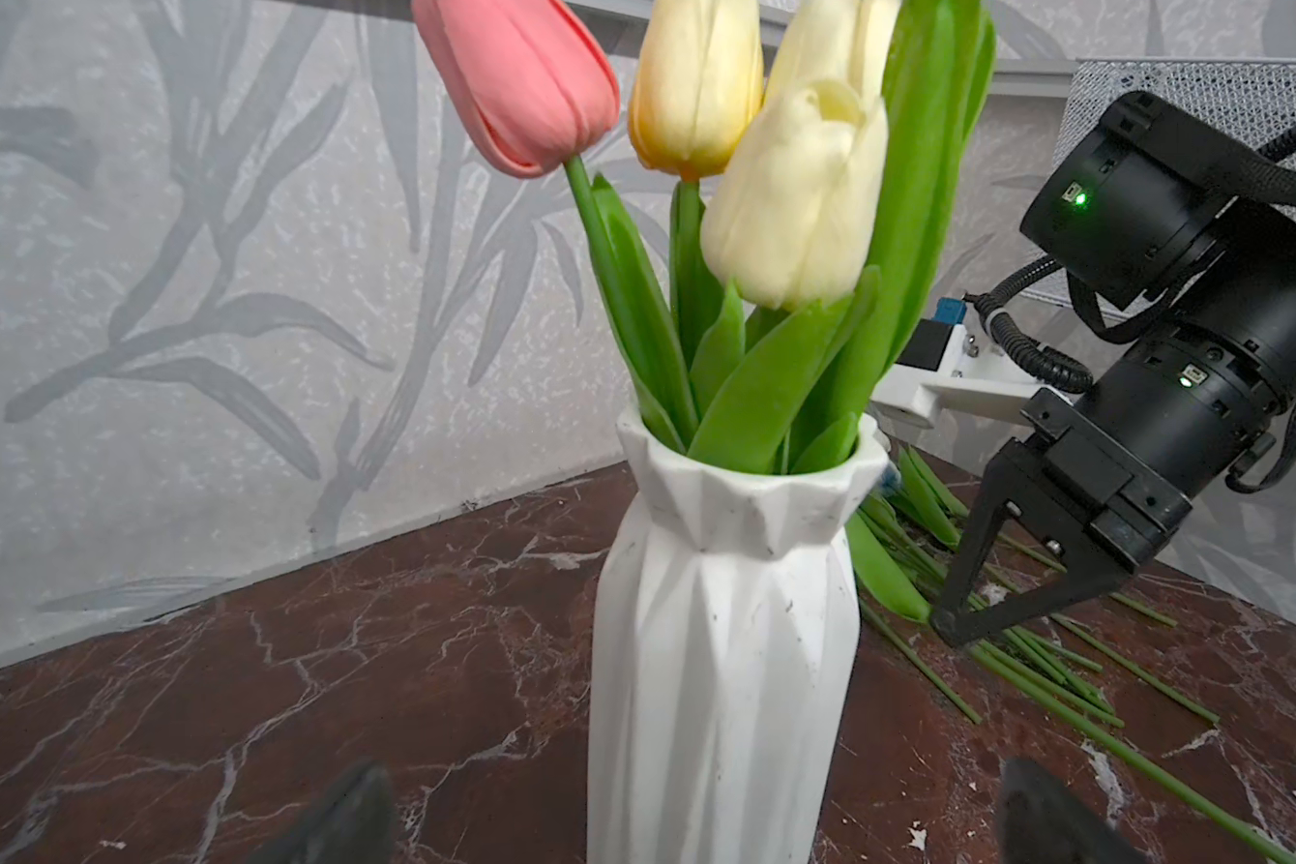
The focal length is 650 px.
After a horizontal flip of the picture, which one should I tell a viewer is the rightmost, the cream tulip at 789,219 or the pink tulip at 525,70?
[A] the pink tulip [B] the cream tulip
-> A
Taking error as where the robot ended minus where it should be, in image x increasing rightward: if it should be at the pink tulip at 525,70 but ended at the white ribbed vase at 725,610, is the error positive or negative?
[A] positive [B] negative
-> A
